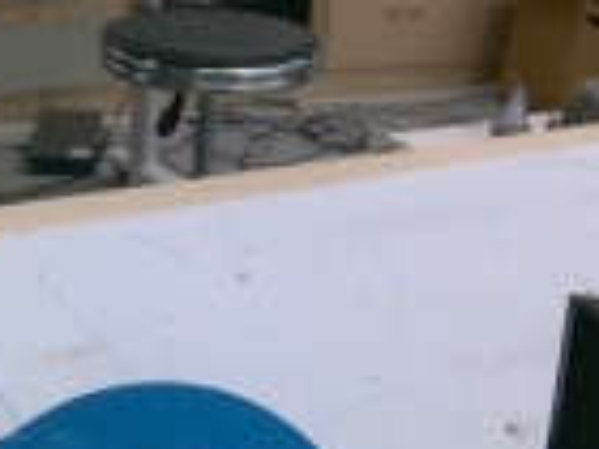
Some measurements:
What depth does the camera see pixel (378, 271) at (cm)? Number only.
49.1
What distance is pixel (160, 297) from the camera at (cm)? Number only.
43.8
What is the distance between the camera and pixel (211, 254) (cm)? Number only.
48.8
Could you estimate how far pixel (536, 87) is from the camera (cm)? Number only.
324.2
